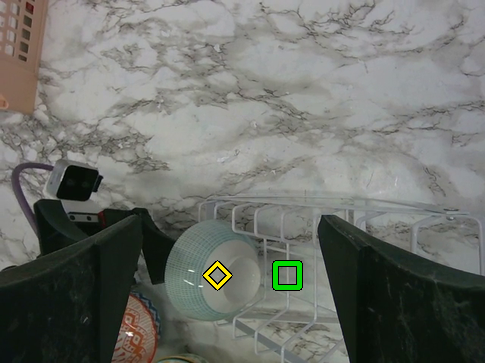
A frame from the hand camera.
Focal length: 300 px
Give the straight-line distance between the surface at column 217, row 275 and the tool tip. ~146 millimetres.
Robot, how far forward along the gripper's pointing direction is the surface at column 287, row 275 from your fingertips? ~75 millimetres.
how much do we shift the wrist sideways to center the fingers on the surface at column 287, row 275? 66 millimetres right.
